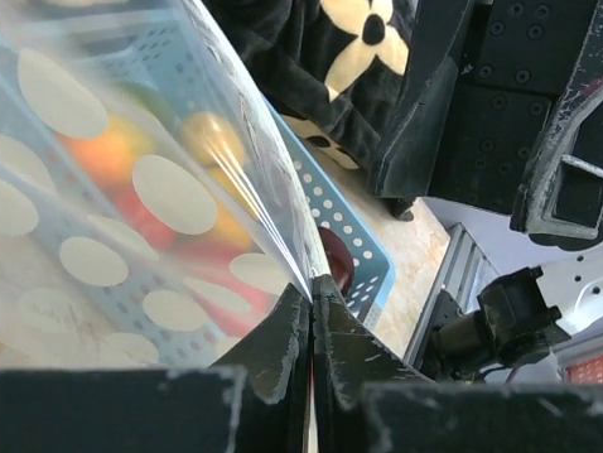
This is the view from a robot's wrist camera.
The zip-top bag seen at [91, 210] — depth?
177 millimeters.

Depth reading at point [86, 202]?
176 millimeters.

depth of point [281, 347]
93 millimeters.

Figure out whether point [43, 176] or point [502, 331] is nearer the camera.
Point [43, 176].

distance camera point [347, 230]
453 millimeters.

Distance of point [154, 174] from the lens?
159 millimeters.

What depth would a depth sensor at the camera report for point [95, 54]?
150 millimeters.

